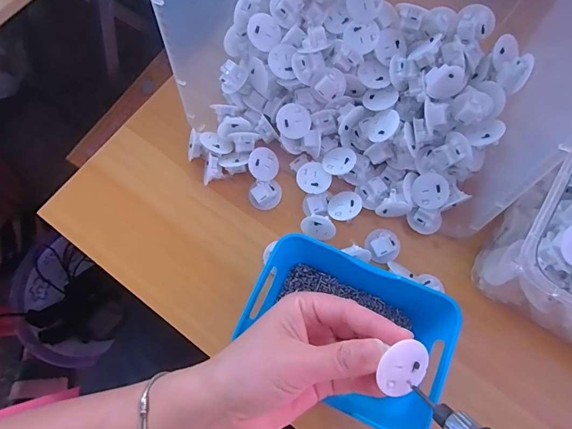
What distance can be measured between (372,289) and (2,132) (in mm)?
952

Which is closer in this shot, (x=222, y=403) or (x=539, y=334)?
(x=222, y=403)

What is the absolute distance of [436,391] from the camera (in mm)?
263

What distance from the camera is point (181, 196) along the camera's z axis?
15.31 inches

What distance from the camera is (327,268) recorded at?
1.137 ft

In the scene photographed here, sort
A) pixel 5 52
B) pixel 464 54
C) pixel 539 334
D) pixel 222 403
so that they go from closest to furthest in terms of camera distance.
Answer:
pixel 222 403
pixel 464 54
pixel 539 334
pixel 5 52

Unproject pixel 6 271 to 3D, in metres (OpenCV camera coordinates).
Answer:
(-0.633, 0.129, 0.888)

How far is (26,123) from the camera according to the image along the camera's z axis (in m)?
0.928

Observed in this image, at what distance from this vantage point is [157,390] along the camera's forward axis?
238mm

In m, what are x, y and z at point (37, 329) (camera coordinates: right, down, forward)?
(-0.493, 0.229, 0.780)

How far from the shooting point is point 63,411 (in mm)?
259

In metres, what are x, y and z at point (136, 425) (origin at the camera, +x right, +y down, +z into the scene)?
(-0.089, 0.126, 0.232)

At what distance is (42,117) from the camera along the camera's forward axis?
37.61 inches

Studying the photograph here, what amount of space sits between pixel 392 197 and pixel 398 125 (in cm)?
6.6

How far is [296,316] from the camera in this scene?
239mm

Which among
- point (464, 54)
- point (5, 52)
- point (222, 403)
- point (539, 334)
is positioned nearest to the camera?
point (222, 403)

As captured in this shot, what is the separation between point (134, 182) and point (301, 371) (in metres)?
0.275

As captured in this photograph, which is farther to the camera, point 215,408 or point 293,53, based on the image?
point 293,53

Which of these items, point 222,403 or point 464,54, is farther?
point 464,54

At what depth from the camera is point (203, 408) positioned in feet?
0.723

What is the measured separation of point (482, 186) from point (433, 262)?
8.7 centimetres

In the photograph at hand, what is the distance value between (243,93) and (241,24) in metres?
0.065
